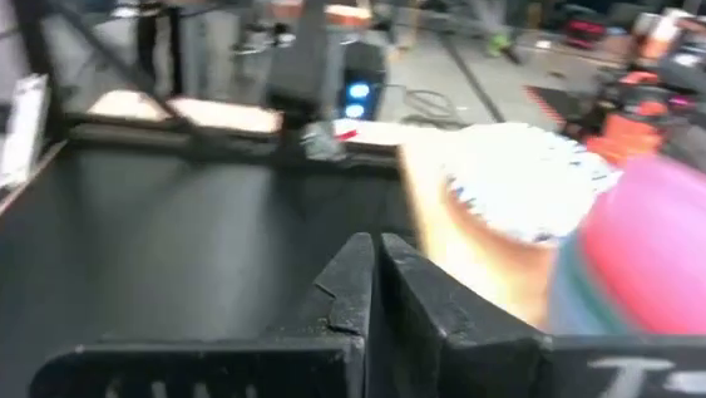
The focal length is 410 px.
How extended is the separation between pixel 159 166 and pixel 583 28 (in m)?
4.900

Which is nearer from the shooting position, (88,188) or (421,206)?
(421,206)

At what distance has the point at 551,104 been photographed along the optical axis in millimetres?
3456

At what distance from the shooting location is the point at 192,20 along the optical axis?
5.756ft

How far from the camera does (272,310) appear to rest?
0.458 metres

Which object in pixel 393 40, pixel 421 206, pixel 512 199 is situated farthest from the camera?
pixel 393 40

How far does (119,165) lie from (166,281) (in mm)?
256

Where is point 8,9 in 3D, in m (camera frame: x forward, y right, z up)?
(0.515, -0.454, 0.249)

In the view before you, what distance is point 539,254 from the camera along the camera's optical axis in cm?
37.8

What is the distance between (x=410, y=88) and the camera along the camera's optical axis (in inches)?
127.78

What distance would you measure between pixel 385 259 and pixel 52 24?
66.5 cm

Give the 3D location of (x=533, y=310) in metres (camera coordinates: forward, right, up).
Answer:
(0.318, 0.140, -0.086)

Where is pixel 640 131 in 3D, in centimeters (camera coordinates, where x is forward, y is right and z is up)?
(245.5, 173.2, 40.9)

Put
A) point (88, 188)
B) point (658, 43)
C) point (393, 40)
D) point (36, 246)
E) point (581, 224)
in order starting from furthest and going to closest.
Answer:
point (393, 40) → point (658, 43) → point (88, 188) → point (36, 246) → point (581, 224)

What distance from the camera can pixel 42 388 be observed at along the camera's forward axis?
0.112ft

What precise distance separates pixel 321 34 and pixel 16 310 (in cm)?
49.0

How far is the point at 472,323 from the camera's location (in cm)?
6.3

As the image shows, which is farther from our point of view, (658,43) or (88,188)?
(658,43)

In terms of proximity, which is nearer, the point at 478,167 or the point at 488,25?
the point at 478,167

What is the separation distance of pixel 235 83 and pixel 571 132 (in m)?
2.294

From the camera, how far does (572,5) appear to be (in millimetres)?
4227

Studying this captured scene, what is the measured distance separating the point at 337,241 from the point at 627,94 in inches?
107.88

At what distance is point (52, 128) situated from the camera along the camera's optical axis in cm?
61.4
